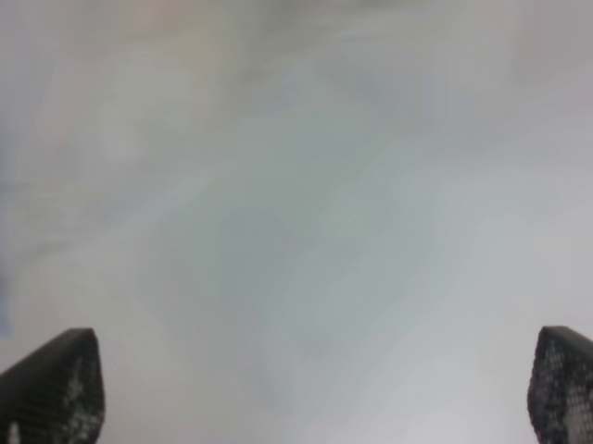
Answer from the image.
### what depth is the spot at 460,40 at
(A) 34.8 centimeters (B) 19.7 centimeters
B

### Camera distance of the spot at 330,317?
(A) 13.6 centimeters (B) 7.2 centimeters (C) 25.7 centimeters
C

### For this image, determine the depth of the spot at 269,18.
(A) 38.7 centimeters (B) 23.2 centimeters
B

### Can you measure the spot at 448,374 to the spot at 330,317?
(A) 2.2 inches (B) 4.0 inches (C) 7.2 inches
A

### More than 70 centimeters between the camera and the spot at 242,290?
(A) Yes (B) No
B

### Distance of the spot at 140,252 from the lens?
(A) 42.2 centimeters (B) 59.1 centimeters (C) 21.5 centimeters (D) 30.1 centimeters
D

